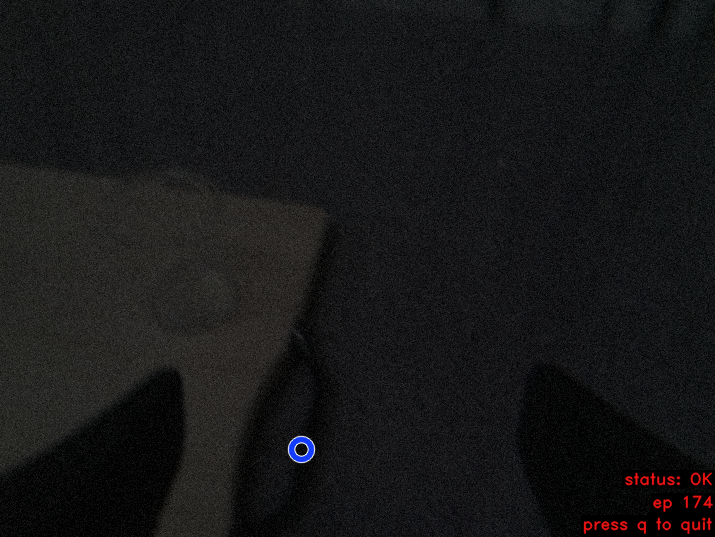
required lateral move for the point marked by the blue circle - left
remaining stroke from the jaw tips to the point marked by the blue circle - 84 millimetres
